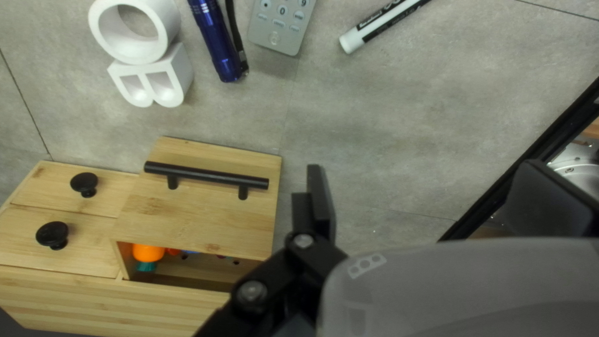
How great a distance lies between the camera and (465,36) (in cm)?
30.4

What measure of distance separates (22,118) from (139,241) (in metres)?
0.26

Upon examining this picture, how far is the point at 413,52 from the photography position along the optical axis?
0.32m

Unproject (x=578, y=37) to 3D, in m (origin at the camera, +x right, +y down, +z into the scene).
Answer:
(0.250, -0.119, 0.298)

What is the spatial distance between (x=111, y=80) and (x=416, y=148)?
14.29 inches

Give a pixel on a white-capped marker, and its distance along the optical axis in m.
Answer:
(387, 23), 0.287 m

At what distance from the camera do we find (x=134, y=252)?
0.39 metres

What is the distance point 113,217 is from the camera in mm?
452

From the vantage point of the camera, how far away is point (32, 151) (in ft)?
1.59

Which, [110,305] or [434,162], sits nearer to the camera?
[434,162]

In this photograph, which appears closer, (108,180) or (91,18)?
(91,18)

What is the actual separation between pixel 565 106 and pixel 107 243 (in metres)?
0.55

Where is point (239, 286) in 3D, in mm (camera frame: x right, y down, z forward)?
(-17, 33, 96)

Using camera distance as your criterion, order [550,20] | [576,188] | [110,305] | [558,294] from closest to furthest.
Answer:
[558,294]
[576,188]
[550,20]
[110,305]

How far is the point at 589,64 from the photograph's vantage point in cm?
31.5

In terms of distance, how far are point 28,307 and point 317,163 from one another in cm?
45.4

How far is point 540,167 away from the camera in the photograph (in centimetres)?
13.7

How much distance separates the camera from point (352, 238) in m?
0.58
